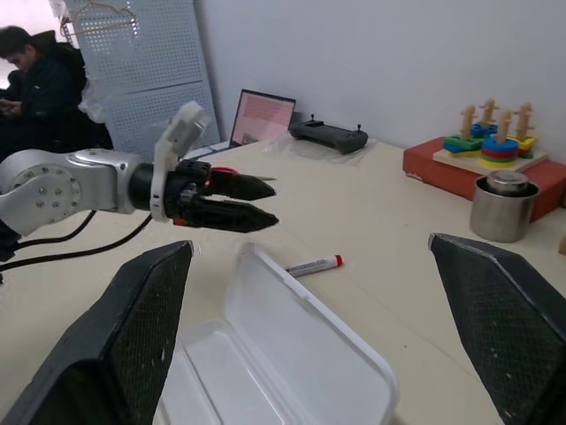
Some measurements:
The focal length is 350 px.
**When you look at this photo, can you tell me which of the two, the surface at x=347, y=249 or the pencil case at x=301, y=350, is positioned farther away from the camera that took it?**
The more distant is the surface at x=347, y=249.

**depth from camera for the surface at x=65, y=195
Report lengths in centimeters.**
29.7 cm, roughly.

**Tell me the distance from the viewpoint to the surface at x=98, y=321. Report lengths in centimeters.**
6.3 cm, roughly.

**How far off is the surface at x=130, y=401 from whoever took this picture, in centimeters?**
It's roughly 6.4 cm from the lens.

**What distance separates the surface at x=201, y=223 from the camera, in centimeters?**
Roughly 32.6 cm from the viewpoint.

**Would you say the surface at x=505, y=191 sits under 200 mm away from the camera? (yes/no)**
No

